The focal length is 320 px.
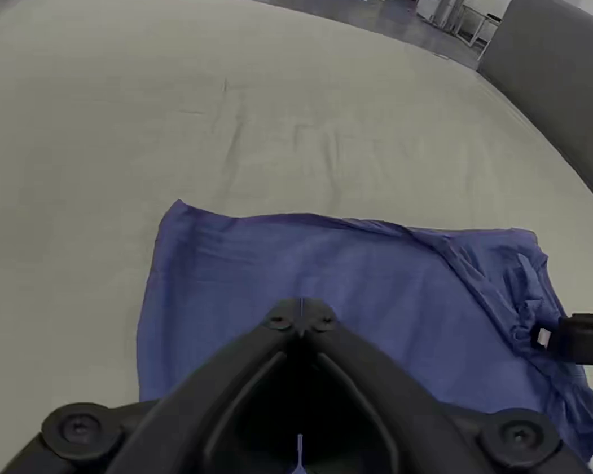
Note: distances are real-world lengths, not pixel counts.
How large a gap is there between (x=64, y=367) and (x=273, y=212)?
278 millimetres

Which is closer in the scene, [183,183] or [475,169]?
[183,183]

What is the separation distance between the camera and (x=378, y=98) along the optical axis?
66.8 cm

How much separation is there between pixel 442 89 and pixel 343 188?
2.290 ft

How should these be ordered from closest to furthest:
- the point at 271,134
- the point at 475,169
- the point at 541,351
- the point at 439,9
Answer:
the point at 541,351 → the point at 271,134 → the point at 475,169 → the point at 439,9

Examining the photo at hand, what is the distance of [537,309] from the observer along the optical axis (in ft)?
1.137

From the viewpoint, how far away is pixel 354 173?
47.0cm

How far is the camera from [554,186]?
2.208 feet

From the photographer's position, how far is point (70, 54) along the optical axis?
47.0 centimetres

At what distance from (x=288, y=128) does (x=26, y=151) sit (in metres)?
0.399

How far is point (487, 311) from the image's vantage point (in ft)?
1.175

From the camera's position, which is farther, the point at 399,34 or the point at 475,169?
the point at 399,34

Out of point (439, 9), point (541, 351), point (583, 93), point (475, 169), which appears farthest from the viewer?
point (439, 9)

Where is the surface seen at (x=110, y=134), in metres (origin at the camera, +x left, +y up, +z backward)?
(0.259, 0.128, -0.379)

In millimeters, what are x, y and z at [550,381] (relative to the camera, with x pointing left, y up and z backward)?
(-318, -210, -309)

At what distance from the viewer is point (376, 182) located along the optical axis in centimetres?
47.0

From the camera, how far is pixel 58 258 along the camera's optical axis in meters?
0.265

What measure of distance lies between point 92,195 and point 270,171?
23.0 cm

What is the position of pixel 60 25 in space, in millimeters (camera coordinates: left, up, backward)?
(614, 491, -538)

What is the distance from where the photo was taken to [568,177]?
0.753 metres

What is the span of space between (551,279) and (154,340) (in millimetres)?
583

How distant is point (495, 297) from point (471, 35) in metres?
8.165

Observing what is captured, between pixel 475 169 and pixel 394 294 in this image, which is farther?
pixel 475 169
